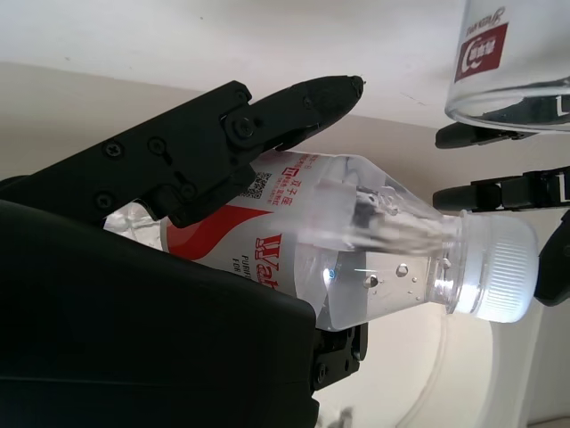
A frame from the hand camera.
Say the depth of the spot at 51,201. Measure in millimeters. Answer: 65 mm.
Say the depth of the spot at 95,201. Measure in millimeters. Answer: 69 mm.
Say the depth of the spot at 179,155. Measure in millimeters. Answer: 79 mm.
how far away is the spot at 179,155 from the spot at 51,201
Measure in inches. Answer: 1.0 in.
